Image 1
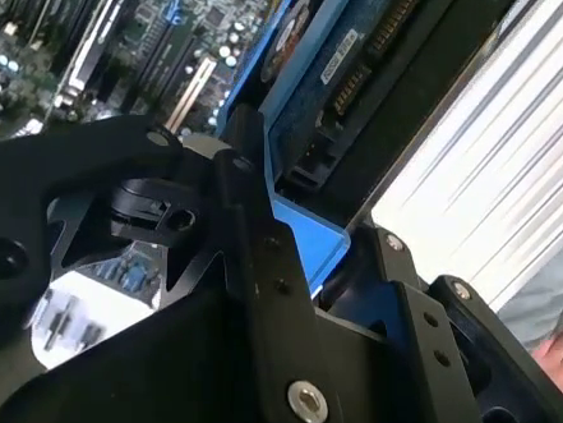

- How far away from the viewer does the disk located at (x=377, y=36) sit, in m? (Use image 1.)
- 0.118 metres.
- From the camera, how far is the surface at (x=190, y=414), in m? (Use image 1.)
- 0.066 metres.
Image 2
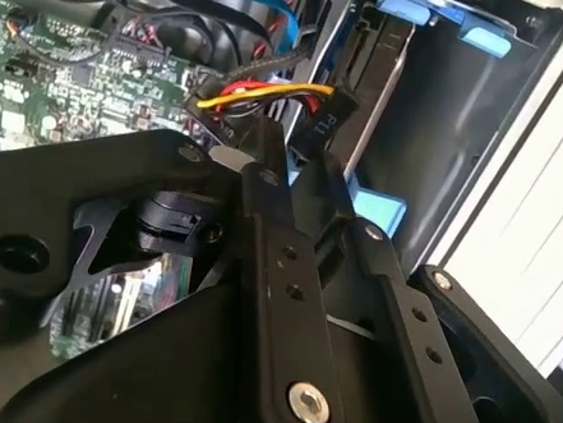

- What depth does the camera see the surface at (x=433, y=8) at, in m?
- 0.177 metres.
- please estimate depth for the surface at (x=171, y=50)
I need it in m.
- 0.300 metres.
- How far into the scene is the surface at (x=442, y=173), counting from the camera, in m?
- 0.214 metres.
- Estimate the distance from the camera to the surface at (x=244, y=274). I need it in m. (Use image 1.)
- 0.081 metres.
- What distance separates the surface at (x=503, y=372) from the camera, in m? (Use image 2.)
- 0.096 metres.
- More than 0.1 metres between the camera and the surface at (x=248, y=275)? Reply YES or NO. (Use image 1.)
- NO.
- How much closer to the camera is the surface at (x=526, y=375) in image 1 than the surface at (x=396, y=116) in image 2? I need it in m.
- 0.177 metres.
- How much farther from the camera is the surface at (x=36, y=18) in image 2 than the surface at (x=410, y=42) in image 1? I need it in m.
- 0.166 metres.
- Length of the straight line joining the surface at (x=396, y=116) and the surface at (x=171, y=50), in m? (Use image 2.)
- 0.140 metres.
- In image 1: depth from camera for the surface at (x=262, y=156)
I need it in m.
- 0.126 metres.
